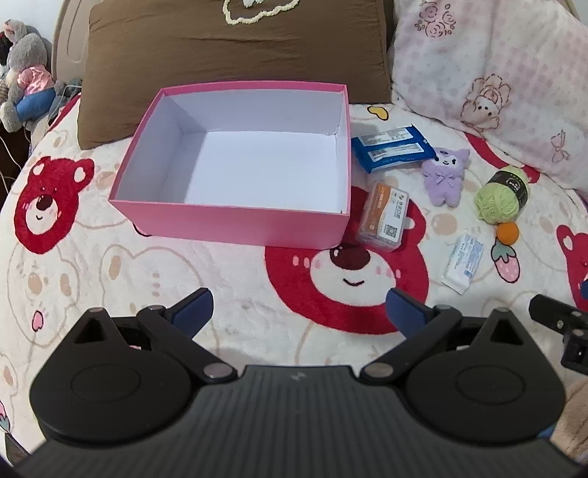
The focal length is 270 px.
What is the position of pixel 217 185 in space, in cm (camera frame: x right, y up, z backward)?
(-12.2, 6.8, -40.9)

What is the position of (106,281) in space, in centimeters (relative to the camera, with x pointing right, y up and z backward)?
(-28.4, -7.8, -33.6)

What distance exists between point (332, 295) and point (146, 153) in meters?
0.33

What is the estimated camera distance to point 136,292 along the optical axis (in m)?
0.33

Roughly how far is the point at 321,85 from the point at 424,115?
0.24m

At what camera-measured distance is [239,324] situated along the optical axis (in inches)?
12.61

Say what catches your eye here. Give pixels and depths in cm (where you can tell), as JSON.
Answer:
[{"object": "empty pink box", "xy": [235, 221], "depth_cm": 30.2}, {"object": "pink patterned pillow", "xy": [496, 73], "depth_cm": 34.2}, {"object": "brown pillow", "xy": [235, 47], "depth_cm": 38.1}, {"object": "grey plush toy", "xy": [26, 70]}, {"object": "white tissue pack", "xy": [463, 263], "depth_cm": 34.1}, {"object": "green yarn ball", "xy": [501, 195], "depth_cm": 33.5}]

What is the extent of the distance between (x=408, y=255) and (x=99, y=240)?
0.48 metres

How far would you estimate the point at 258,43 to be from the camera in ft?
1.23

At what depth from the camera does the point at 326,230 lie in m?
0.30

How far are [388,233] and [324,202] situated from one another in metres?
0.10

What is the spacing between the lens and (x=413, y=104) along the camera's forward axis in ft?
1.48

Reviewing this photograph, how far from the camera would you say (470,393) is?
0.152 ft

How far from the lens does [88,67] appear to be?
1.231 ft

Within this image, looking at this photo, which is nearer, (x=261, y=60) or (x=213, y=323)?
(x=213, y=323)

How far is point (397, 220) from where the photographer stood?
0.36 m

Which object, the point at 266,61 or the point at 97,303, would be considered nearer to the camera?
the point at 97,303
